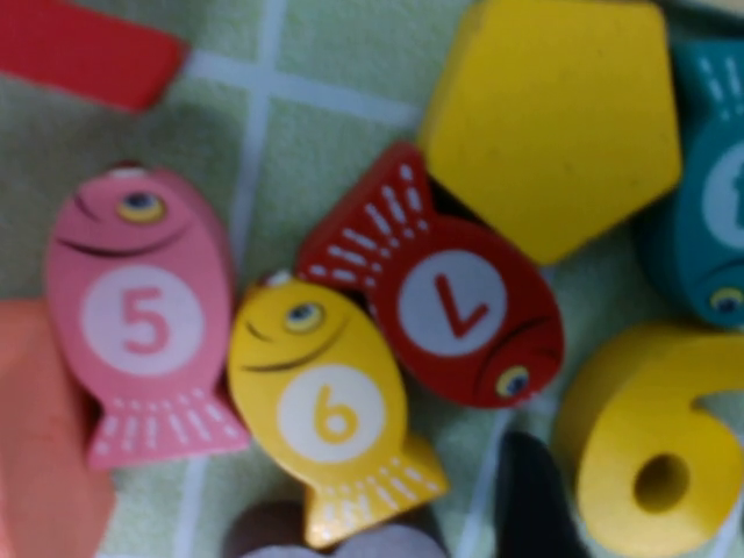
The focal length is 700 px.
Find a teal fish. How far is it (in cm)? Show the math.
Pixel: (709, 198)
Edges: (689, 42), (689, 312)
Span in pixels = 312 - 42 = 270 px
Real span ≈ 3.9 cm
Distance from the camera = focal length · real span / span in pixels = 700 · 3.9 / 270 = 10.1 cm
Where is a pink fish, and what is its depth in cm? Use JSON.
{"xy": [140, 315], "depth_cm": 9.3}
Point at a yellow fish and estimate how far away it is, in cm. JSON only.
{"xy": [326, 408], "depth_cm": 10.1}
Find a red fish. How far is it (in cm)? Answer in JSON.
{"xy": [448, 298], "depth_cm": 10.0}
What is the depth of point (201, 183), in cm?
10.2
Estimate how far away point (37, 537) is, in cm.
8.3
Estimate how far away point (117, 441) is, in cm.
9.9
